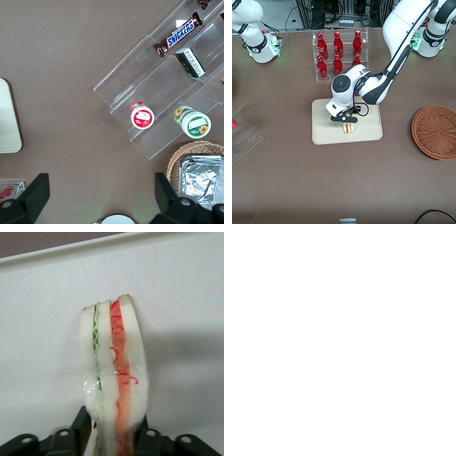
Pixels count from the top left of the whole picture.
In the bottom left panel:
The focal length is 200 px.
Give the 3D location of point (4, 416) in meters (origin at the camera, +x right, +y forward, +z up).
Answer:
(-0.122, 0.236, -0.083)

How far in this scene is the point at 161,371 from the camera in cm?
20.4

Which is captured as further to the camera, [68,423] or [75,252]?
[68,423]

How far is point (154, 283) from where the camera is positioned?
190 millimetres

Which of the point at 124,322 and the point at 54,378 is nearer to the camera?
the point at 124,322

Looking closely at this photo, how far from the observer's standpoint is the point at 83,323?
166mm

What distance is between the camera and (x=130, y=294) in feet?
0.637

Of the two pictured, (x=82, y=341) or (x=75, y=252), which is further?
(x=75, y=252)

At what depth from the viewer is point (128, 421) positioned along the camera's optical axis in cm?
12.6

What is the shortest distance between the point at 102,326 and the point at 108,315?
1.2cm

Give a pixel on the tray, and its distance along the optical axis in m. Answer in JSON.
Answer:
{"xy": [221, 318], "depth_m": 0.187}

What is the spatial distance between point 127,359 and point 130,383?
17 millimetres

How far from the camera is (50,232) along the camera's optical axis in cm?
19.5

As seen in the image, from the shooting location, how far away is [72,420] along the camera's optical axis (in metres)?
0.227

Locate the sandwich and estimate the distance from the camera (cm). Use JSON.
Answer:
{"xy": [113, 381], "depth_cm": 13.4}

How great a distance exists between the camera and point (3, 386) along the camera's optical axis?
229mm

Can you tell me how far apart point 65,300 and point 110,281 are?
48 mm

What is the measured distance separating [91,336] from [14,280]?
0.356 feet

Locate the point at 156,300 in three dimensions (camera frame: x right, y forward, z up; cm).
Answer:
(4.3, 19.2, 4.2)
